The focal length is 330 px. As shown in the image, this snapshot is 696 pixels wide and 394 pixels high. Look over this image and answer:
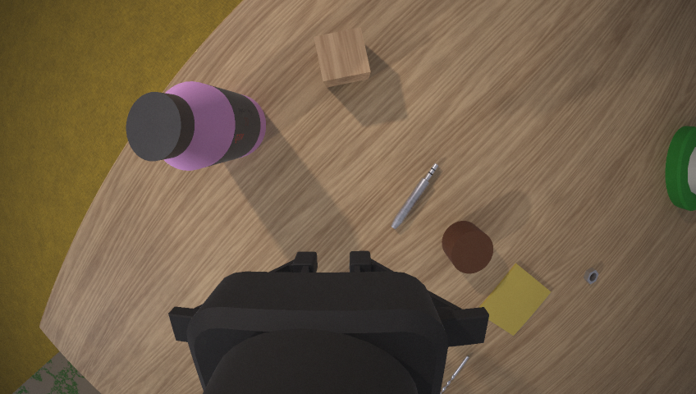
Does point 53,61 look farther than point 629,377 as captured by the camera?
Yes

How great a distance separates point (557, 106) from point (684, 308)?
0.362 m

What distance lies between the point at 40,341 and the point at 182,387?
1719 millimetres

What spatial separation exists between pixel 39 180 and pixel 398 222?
142.0cm

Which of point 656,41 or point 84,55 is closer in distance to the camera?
point 656,41

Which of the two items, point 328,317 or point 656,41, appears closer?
point 328,317

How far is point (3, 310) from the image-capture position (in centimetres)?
106.4

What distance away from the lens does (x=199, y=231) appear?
0.809ft

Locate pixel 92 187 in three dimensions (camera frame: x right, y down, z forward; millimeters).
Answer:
(-881, -33, 912)

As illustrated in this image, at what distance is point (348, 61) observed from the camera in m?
0.192

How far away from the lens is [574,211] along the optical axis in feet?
0.784

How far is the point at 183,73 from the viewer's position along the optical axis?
222 millimetres

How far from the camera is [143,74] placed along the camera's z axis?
839mm

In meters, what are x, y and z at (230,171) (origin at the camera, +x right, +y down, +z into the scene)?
(-0.088, -0.019, 0.237)

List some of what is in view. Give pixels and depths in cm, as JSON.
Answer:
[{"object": "cube", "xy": [342, 57], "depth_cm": 19.2}, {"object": "bottle", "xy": [194, 125], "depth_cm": 13.7}, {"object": "nut", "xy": [592, 277], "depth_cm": 24.8}, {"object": "plug", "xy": [413, 199], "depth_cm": 23.2}, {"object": "cap", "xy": [467, 247], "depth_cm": 21.8}, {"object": "tile", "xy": [515, 300], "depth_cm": 25.3}]

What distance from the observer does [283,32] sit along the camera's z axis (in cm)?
21.6

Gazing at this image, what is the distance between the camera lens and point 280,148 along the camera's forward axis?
0.233 meters

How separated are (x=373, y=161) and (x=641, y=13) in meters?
0.311
